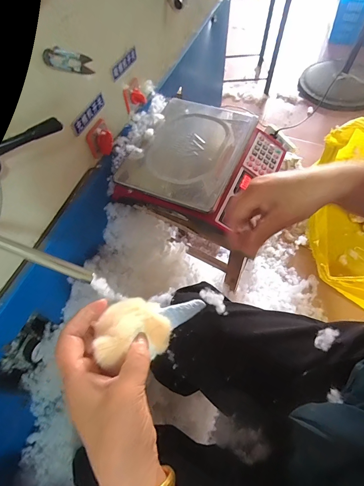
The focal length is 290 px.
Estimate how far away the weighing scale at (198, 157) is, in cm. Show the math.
Endpoints: (112, 197), (285, 150)
Real size ~ 41.0 cm
Size in the image = sqrt((285 - 112)**2 + (197 - 150)**2) = 179 px
Depth = focal length * real size / size in the image = 290 * 41.0 / 179 = 66.4 cm
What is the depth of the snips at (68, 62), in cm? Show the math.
Endpoints: (42, 56), (94, 72)
Real size ~ 8.8 cm
Size in the image = sqrt((94 - 42)**2 + (72 - 56)**2) = 54 px
Depth = focal length * real size / size in the image = 290 * 8.8 / 54 = 47.3 cm
